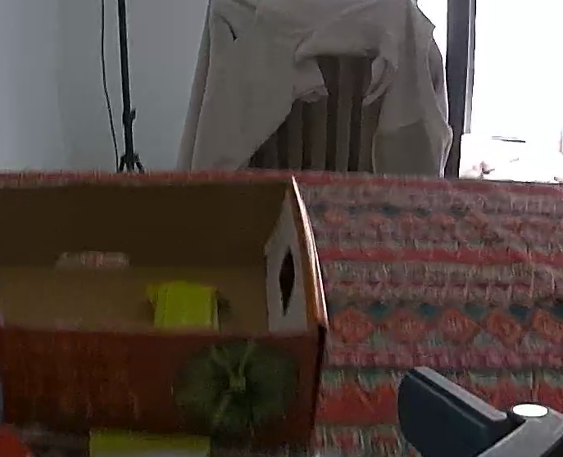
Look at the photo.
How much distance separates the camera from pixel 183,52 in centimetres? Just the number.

191.6

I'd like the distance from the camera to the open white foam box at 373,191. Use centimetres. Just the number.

Open white foam box not found.

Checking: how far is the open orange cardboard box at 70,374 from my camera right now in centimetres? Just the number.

26.5

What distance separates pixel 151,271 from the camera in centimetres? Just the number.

48.1

